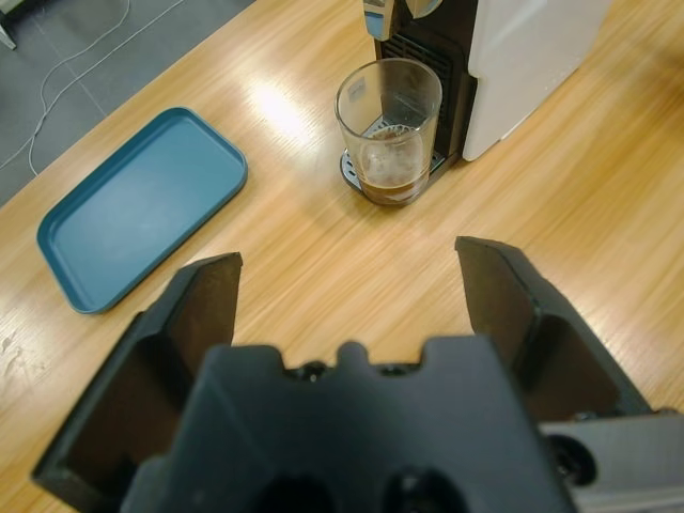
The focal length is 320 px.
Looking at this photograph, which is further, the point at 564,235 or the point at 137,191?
the point at 137,191

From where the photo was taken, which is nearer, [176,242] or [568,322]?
[568,322]

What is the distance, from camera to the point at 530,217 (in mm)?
281

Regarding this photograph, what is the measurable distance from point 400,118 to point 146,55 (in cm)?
216.8

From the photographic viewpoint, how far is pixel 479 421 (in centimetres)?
4.5

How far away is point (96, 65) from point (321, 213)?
2381 millimetres

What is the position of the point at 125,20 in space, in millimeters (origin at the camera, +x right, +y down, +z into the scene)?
(-1385, -1586, 1901)

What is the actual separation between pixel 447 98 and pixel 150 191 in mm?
335

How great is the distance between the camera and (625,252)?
0.257 metres

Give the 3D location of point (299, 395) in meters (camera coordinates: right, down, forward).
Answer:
(-0.008, 0.019, 0.050)

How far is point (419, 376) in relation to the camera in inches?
2.03

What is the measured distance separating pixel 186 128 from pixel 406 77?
0.960 feet

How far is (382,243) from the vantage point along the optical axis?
0.298 metres

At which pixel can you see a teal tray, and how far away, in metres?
(133,219), 0.360 metres

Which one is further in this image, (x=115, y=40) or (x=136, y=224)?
(x=115, y=40)

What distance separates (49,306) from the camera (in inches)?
13.54

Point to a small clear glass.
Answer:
(390, 128)

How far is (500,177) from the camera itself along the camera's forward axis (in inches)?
11.71

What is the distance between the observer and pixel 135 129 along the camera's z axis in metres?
0.410
